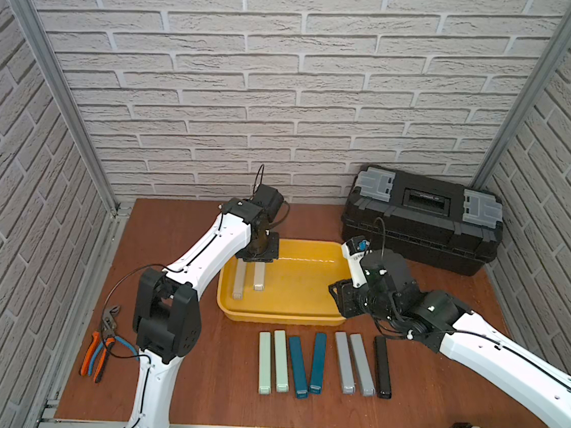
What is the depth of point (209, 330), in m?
0.954
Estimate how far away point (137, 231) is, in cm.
118.3
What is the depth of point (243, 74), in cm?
93.0
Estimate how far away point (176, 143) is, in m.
1.091
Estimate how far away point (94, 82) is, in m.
0.944
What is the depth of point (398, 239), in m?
1.012
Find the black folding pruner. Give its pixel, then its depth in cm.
(381, 343), 90.1 cm
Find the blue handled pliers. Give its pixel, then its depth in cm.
(108, 322), 94.6 cm
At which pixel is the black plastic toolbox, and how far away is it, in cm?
(424, 220), 97.6 cm
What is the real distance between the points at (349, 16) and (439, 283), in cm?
72.9
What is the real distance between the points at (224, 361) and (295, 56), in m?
0.761
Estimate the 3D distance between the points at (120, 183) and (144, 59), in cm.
43.8
